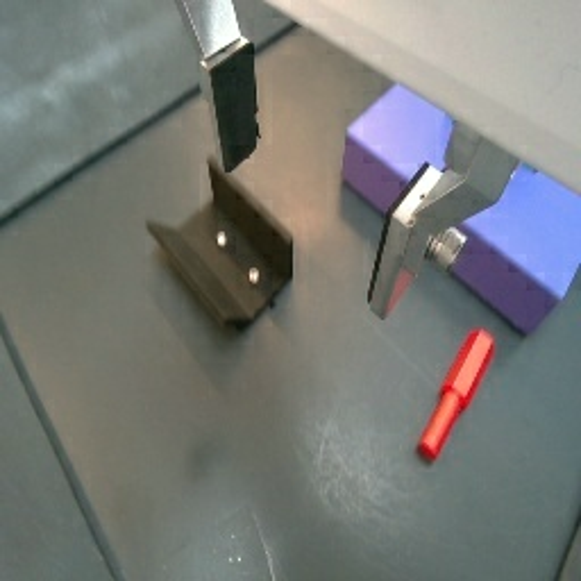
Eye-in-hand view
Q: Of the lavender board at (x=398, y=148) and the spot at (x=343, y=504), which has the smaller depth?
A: The spot at (x=343, y=504)
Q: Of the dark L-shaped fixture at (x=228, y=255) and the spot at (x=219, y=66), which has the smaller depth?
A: The spot at (x=219, y=66)
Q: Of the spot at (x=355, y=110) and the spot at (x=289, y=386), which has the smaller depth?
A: The spot at (x=289, y=386)
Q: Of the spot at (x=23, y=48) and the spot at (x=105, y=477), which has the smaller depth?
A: The spot at (x=105, y=477)
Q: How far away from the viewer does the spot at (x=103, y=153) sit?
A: 44.2 cm
